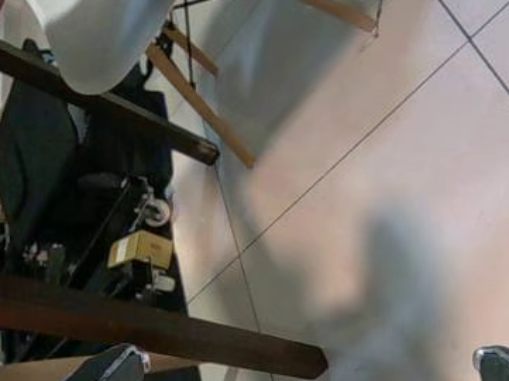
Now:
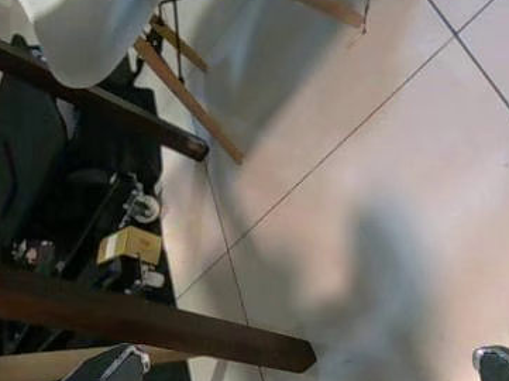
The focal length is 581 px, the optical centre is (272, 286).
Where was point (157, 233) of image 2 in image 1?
[167, 237]
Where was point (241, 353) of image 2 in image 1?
[252, 360]
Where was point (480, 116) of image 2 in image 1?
[494, 122]
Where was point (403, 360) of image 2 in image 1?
[416, 368]
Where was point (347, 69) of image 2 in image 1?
[359, 74]
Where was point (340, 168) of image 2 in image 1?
[352, 173]
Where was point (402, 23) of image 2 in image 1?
[415, 27]
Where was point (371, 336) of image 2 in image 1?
[384, 343]
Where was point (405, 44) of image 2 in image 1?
[418, 48]
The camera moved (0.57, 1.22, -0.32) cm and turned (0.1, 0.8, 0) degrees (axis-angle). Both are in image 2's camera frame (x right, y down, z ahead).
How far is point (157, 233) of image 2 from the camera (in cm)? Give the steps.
In image 1: (167, 237)
Lens distortion: small
Corrected for the turn = (167, 237) rotated by (-0.1, -0.8, 0) degrees = (159, 238)
Disparity in y = 238 - 233 = 5 px, too small to triangulate
Estimated depth ≈ 144.4 cm
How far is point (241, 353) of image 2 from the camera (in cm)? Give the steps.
In image 1: (252, 360)
Lens distortion: small
Corrected for the turn = (252, 360) rotated by (-0.1, -0.8, 0) degrees = (244, 361)
Disparity in y = 361 - 353 = 8 px, too small to triangulate
Estimated depth ≈ 85.7 cm
